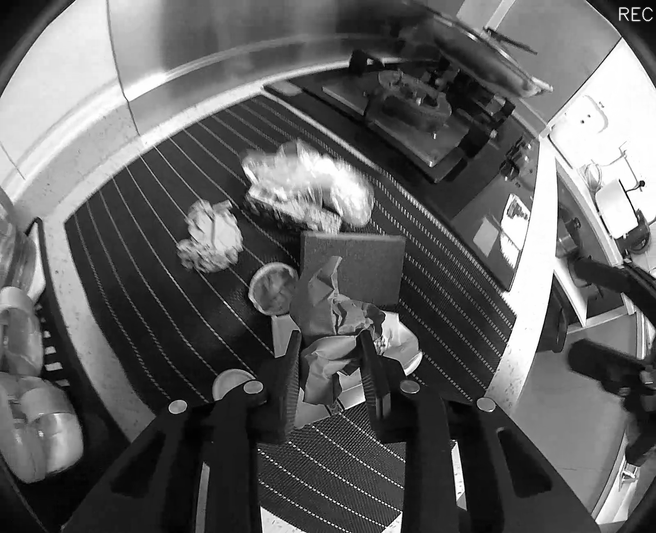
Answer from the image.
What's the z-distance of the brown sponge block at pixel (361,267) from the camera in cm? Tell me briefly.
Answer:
I'd estimate 16.8 centimetres.
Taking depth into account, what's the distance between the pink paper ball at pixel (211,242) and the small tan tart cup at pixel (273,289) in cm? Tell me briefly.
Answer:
Straight line: 5.3 centimetres.
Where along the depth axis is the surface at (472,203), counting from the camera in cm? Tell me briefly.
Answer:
26.9 centimetres or so.
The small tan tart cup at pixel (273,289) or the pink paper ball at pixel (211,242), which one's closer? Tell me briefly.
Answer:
Pretty sure it's the pink paper ball.
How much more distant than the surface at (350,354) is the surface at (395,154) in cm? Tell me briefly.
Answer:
About 15.6 centimetres further away.
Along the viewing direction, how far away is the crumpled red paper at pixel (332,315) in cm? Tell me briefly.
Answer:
It's 11.2 centimetres away.
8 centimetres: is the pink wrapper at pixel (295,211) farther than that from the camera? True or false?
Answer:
true
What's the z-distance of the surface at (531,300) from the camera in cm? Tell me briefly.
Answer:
Around 25.2 centimetres.
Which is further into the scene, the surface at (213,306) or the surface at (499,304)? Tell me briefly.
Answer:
The surface at (499,304) sits farther back.
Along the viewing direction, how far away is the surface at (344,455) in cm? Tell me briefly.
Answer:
Around 15.3 centimetres.
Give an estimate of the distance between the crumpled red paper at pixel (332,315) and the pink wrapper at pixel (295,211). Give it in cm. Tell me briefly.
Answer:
Roughly 9.5 centimetres in a straight line.
